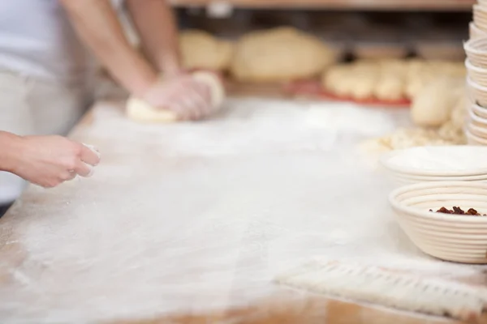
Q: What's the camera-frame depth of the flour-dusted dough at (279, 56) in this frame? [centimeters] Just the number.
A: 341.7
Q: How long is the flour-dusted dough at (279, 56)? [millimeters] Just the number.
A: 310
